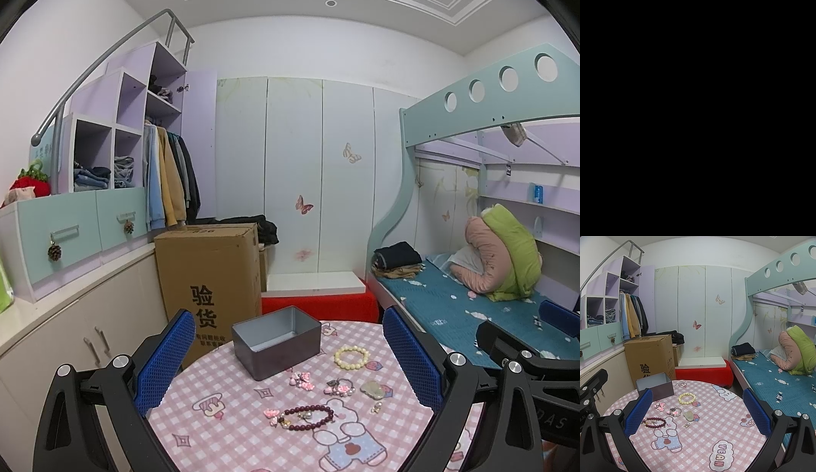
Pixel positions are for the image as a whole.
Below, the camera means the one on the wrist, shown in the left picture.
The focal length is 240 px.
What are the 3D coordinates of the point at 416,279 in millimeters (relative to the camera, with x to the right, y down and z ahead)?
(887, 296, 1453)

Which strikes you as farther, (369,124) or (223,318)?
(369,124)

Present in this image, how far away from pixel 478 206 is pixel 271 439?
2399mm

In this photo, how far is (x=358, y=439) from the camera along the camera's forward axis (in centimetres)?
21.8

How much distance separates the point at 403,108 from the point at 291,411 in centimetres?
203.5

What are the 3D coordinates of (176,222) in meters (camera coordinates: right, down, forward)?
(-0.588, -0.072, 1.126)

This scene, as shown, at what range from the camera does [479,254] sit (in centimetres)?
122.9

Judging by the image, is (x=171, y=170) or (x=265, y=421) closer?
(x=265, y=421)

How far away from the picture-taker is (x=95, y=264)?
676 millimetres

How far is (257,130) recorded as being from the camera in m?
1.56

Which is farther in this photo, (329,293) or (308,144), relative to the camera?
(308,144)

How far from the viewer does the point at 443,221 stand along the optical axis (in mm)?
1730

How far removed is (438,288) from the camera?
50.43 inches

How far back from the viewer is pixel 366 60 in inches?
58.03

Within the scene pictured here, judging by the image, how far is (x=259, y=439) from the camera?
8.92 inches

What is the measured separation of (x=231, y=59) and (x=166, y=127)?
0.74 metres

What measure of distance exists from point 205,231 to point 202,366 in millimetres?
774
